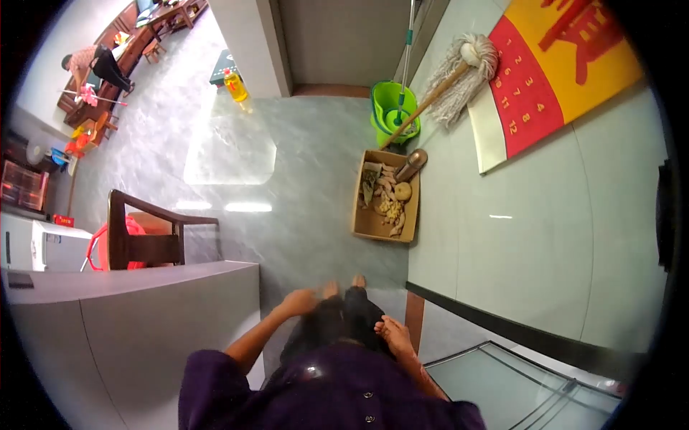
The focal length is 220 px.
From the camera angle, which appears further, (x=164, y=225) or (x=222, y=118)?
(x=222, y=118)

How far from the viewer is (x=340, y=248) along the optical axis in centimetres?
129.4

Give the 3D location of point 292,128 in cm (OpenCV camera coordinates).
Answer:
(-30.9, -60.7, 145.9)

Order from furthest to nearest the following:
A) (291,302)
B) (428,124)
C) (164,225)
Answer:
1. (428,124)
2. (164,225)
3. (291,302)

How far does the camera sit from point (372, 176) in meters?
1.336

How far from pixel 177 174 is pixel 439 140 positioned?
1.758 m

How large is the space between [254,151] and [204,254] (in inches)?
30.56

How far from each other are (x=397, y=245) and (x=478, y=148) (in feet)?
2.690

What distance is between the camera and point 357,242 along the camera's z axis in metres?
1.305

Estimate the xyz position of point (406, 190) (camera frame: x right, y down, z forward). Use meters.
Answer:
(0.424, -0.147, 1.288)

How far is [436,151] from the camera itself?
105.5 cm

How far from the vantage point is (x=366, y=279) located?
1275 millimetres

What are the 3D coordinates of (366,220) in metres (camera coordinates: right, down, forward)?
(0.181, 0.033, 1.314)

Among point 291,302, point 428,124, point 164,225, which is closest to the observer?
point 291,302

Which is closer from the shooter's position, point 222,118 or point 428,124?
point 428,124

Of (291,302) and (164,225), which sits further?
(164,225)

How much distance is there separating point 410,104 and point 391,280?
3.487 feet

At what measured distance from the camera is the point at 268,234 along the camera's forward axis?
4.278ft

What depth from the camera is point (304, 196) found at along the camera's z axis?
134.2cm

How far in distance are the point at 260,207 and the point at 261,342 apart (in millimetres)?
1013

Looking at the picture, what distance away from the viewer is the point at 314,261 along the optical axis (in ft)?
4.166

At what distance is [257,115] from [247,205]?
2.282ft

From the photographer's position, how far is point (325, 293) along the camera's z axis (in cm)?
120.8
